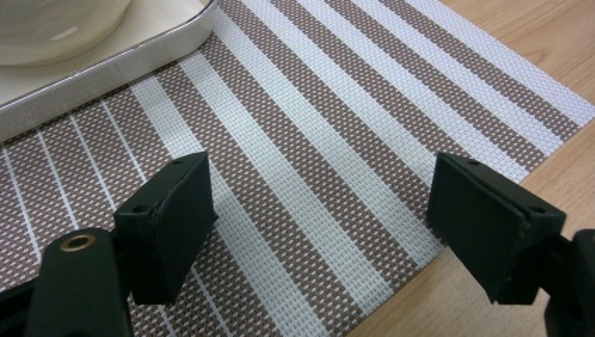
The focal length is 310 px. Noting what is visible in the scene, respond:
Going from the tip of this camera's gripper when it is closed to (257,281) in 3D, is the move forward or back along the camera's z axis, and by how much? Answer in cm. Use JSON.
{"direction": "back", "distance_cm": 1.9}

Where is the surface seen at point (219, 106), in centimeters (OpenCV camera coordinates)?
(-3.2, -2.5, 12.3)

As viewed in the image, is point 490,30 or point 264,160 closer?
point 264,160

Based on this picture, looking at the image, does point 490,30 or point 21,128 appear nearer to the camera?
point 21,128

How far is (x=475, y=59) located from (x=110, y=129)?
0.516 feet

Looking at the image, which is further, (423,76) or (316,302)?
(423,76)

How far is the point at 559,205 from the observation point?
0.104m

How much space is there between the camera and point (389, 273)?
0.094 meters

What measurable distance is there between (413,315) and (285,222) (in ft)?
0.154

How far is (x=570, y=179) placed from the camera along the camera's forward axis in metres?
0.109

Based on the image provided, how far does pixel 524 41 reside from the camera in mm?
142

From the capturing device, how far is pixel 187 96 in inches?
4.95

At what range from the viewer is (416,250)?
0.097 m

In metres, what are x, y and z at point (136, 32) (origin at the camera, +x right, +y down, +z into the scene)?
(-0.074, -0.063, 0.140)

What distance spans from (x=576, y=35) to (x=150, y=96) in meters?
0.196

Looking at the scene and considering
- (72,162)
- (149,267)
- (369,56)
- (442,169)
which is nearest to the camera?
(149,267)

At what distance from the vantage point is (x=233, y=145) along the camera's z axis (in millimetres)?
115

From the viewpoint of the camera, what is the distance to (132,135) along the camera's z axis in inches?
4.60

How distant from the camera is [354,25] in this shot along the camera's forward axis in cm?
14.5

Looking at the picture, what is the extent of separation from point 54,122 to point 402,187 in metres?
0.136

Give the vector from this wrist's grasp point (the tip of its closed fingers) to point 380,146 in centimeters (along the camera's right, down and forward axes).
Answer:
(2.1, -1.0, 0.3)

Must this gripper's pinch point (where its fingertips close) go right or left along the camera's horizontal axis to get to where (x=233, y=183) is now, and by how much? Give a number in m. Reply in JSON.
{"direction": "left", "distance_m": 0.032}

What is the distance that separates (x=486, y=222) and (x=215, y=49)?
12.5cm

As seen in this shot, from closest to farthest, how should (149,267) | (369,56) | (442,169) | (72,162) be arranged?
(149,267) → (442,169) → (72,162) → (369,56)

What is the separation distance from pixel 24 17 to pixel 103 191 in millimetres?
61

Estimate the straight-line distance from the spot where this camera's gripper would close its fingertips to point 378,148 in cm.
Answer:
2.3

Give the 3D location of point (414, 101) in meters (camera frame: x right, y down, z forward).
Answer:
(0.048, -0.027, 0.124)
